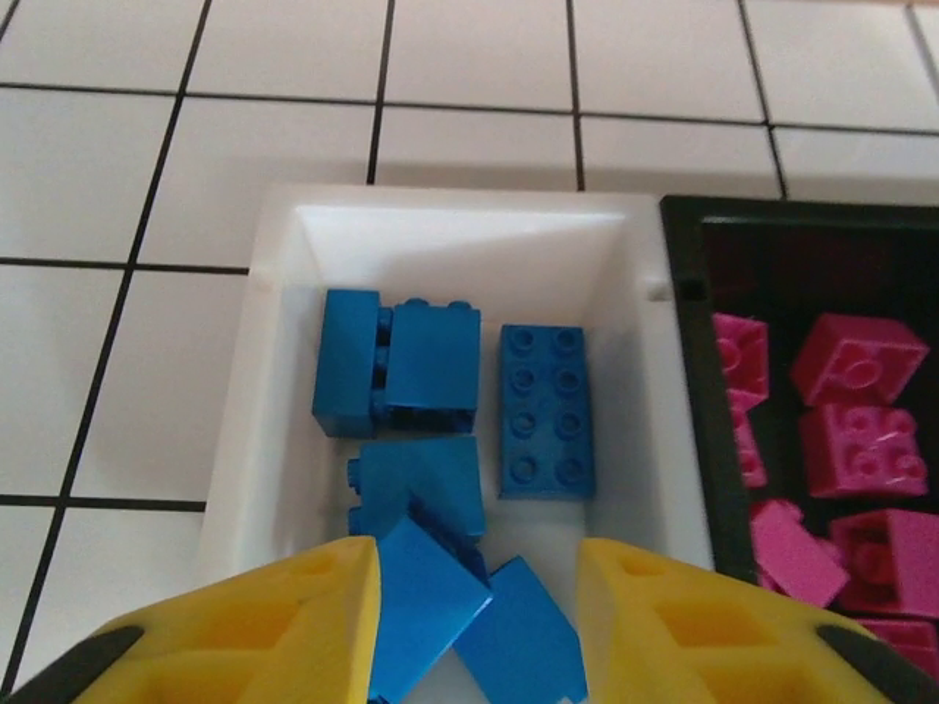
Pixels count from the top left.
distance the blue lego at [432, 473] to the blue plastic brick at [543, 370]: 6 centimeters
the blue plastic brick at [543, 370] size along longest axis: 6 centimeters
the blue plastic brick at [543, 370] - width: 3 centimeters
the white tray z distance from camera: 19 centimeters
